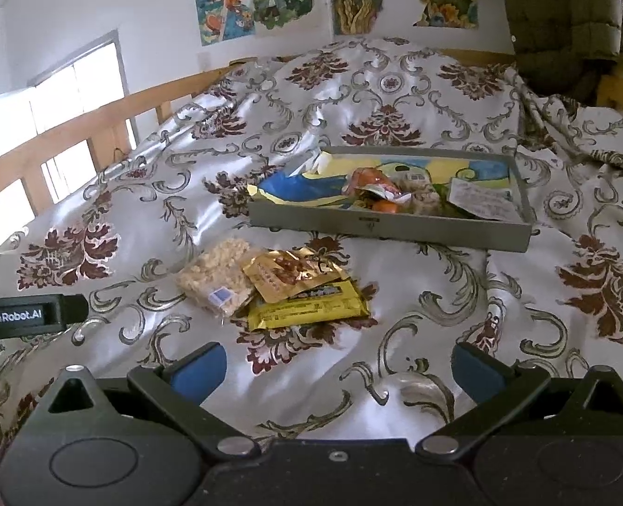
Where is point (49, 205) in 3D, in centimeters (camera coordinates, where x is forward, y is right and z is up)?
(50.2, -48.4, 8.9)

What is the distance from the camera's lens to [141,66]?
51.70 inches

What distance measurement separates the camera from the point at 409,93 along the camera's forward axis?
2.351 ft

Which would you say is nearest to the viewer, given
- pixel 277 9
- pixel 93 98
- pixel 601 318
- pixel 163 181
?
pixel 601 318

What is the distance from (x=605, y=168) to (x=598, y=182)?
0.228ft

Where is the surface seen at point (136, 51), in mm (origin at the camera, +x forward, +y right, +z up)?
(1273, -830, 930)

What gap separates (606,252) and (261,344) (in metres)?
0.38

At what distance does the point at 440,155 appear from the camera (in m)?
0.55

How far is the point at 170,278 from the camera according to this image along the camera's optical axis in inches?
13.83

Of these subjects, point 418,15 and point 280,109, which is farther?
point 418,15

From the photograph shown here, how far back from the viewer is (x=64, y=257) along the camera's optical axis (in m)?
0.37

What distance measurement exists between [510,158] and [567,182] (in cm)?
10.7

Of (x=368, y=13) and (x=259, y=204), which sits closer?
(x=259, y=204)

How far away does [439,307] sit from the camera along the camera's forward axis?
0.30 metres

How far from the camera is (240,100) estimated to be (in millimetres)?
812

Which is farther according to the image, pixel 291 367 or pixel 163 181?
pixel 163 181

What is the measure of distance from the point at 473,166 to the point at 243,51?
3.580ft

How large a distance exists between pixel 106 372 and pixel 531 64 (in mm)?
1073

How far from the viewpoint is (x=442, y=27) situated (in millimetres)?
984

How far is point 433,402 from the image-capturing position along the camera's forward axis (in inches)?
8.28

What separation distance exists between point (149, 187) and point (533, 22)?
980 mm

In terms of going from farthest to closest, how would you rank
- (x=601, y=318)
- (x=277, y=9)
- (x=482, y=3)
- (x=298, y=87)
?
(x=277, y=9) > (x=482, y=3) > (x=298, y=87) > (x=601, y=318)

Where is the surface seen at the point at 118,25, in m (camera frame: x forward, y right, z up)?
(1.207, -0.943, 1.075)
